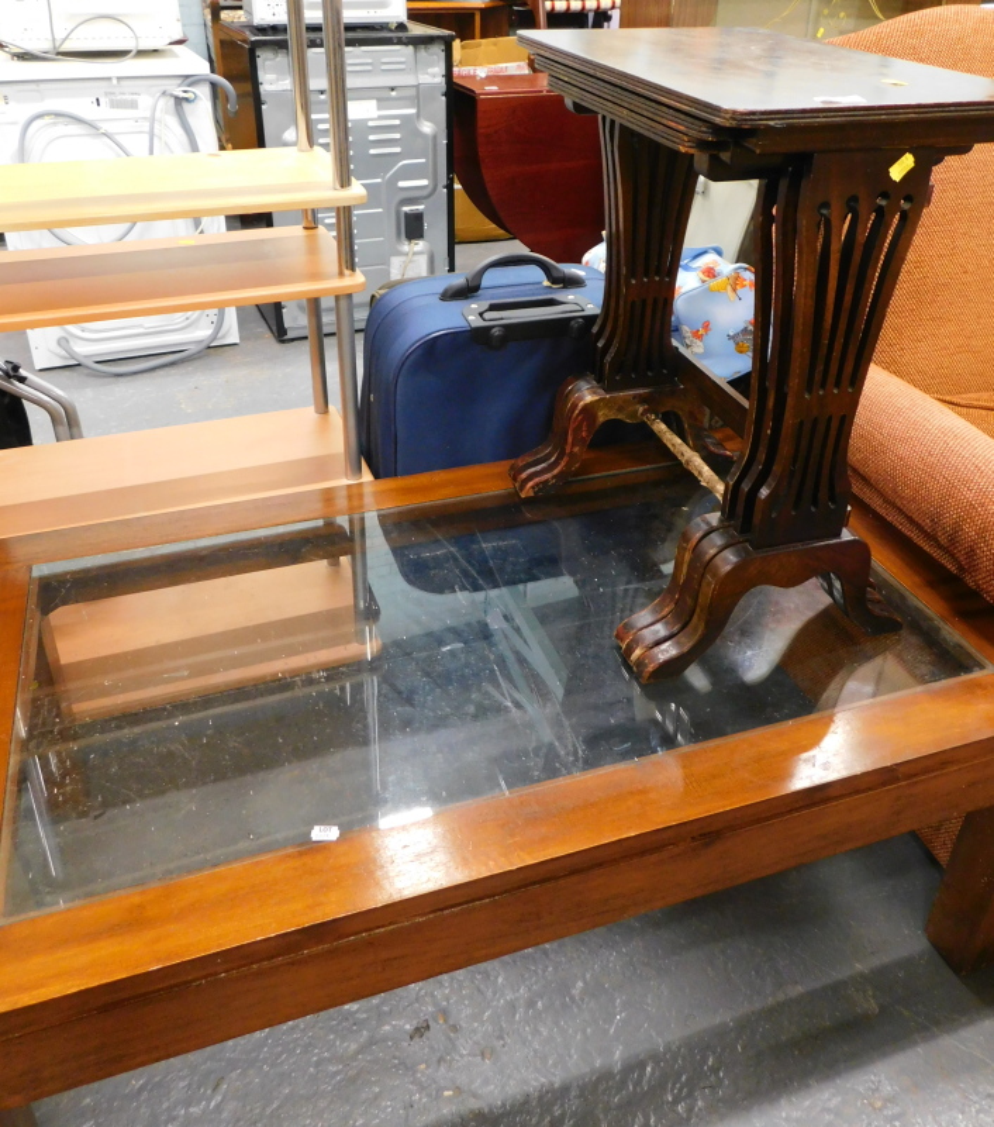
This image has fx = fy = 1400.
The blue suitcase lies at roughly 176 centimeters from the camera.
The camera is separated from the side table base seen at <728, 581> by 144 centimeters.
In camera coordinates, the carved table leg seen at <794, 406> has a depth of 138 centimeters.
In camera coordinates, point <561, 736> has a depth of 142 centimeters.
